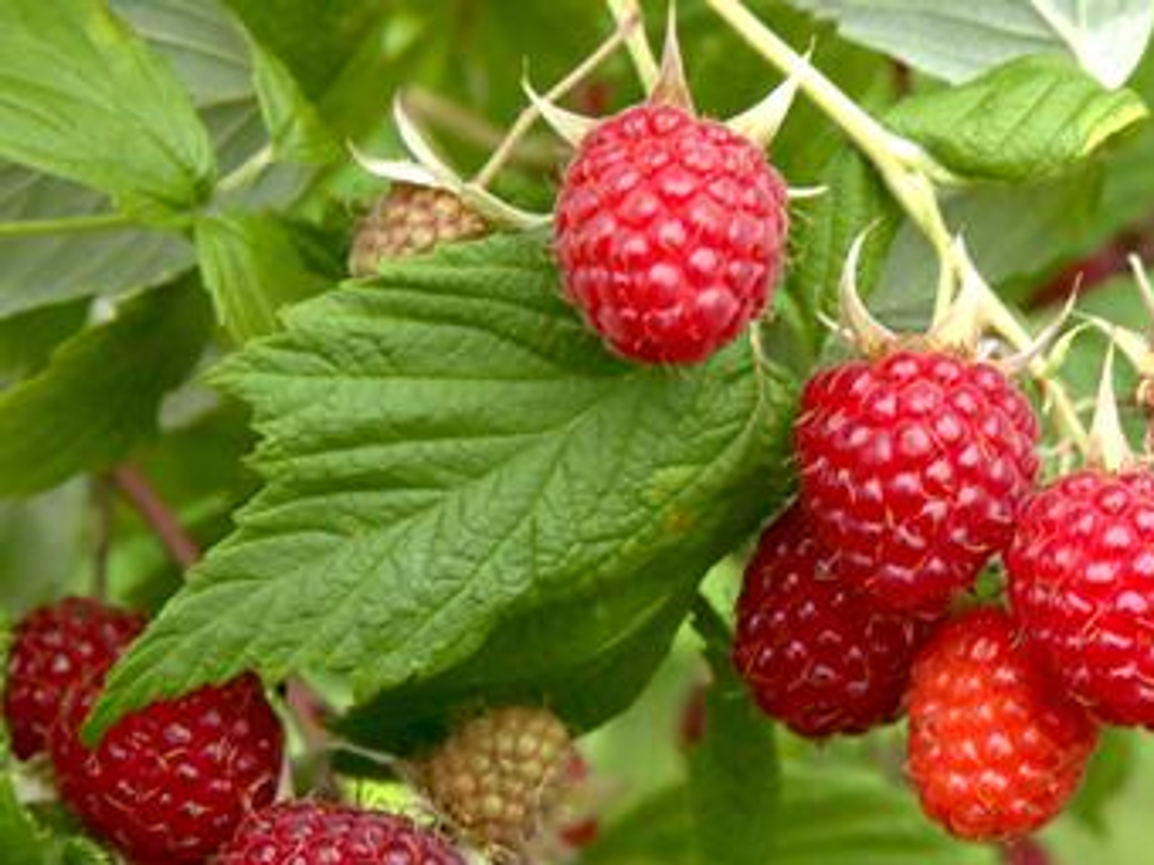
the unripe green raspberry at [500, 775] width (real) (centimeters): 1.3
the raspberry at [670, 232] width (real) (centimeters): 1.9
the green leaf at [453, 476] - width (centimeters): 3.6
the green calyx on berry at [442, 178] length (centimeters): 1.7
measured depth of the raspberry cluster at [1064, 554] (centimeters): 36.8
